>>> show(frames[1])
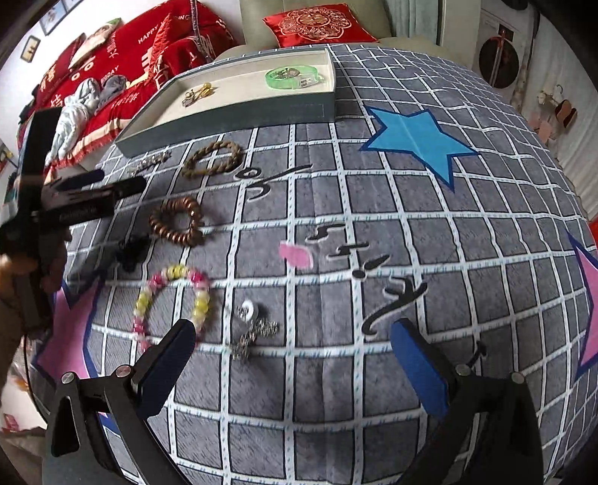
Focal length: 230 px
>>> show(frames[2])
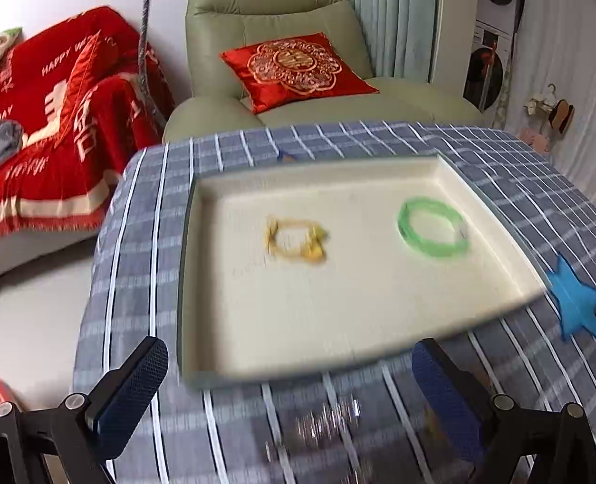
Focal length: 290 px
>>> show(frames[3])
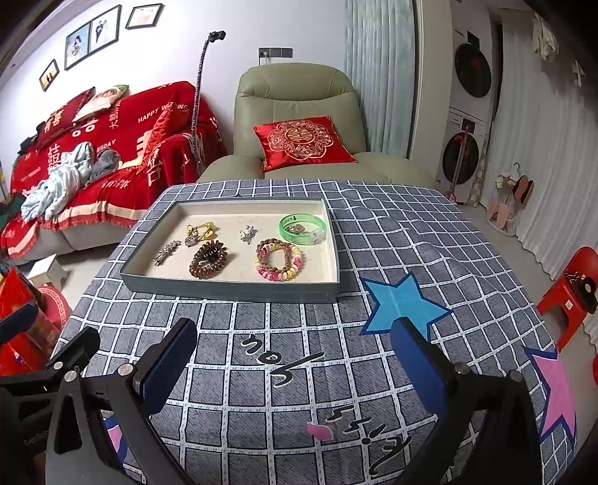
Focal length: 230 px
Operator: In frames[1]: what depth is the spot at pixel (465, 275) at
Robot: 12.3 cm
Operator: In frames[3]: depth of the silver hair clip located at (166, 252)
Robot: 32.3 cm
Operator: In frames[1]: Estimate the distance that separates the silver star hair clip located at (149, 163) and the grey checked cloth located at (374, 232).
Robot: 26.1 cm
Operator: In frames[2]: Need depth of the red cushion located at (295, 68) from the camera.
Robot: 81.5 cm
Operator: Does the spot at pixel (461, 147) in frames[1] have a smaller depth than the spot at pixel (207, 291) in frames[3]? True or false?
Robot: True
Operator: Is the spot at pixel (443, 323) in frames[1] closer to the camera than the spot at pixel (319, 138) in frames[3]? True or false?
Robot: True
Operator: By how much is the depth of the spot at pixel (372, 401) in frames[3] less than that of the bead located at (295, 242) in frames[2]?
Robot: 8.6 cm
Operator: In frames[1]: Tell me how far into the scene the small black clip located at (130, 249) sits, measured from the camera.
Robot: 15.7 cm
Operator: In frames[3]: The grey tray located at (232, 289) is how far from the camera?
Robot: 24.9 cm
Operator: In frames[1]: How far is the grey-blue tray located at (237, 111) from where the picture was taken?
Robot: 20.1 cm
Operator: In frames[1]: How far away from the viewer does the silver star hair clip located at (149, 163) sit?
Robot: 22.8 cm
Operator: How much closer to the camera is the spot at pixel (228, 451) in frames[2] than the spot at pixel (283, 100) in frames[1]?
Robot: 5.1 cm
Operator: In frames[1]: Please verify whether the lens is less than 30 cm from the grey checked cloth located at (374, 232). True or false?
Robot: True
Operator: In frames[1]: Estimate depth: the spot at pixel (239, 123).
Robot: 21.5 cm
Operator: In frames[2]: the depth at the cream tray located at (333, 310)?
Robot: 20.7 cm
